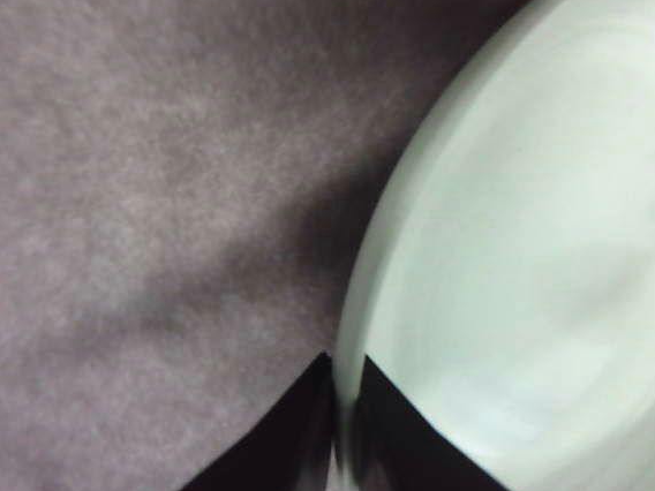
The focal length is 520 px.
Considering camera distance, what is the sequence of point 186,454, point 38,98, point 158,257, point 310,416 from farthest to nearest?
1. point 186,454
2. point 158,257
3. point 38,98
4. point 310,416

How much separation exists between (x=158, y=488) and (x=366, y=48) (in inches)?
5.67

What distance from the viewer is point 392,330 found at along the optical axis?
134 millimetres

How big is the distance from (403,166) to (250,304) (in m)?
0.066

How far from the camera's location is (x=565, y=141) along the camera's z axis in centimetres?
14.1

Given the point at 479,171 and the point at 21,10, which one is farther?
the point at 479,171

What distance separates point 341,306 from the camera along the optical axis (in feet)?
0.530

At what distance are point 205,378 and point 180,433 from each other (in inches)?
0.79

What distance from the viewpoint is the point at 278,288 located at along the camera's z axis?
152 millimetres

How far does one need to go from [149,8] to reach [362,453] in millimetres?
105

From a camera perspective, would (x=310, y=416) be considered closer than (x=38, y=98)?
Yes

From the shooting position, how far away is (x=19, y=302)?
0.132 metres

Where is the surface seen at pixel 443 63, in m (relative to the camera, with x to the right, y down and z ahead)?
(0.032, -0.050, 0.143)

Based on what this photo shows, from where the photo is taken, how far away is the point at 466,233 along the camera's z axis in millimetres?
138

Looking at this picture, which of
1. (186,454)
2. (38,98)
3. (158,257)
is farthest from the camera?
(186,454)

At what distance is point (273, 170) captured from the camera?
0.453ft

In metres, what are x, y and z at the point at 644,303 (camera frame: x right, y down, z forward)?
(0.107, 0.020, 0.174)

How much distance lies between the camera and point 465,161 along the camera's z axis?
12.9cm

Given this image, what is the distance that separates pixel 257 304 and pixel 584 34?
0.111 metres

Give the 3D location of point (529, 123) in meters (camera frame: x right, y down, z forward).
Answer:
(0.052, -0.032, 0.134)

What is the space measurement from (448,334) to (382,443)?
0.068 meters

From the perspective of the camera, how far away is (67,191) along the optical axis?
0.126 meters
